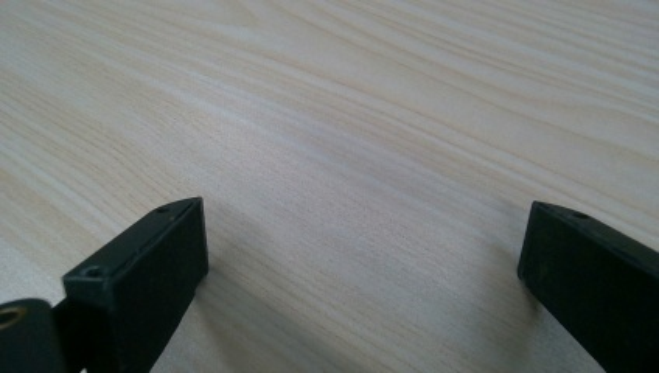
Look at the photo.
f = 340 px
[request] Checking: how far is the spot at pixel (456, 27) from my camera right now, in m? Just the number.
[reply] 0.147
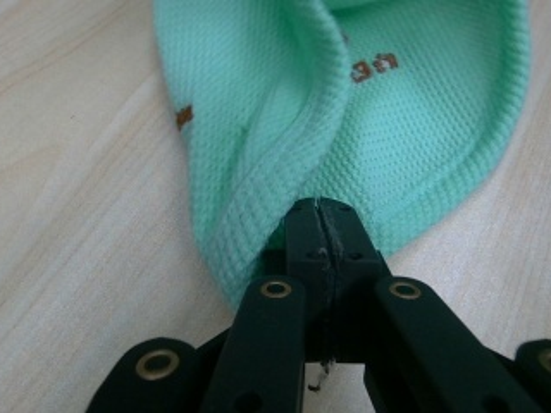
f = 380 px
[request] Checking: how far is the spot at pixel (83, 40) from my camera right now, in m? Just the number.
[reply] 0.136
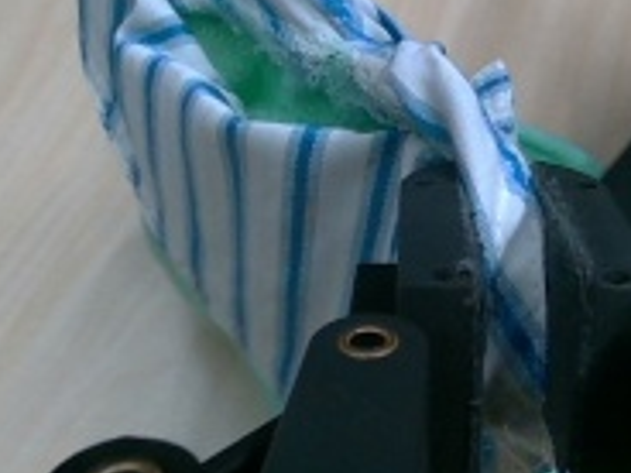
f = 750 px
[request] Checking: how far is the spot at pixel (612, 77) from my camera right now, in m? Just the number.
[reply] 0.282
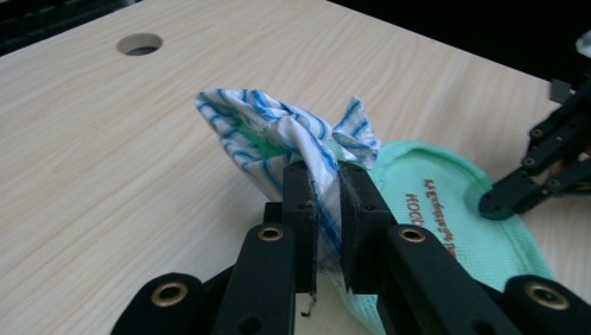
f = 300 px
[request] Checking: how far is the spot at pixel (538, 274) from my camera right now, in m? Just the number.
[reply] 0.208
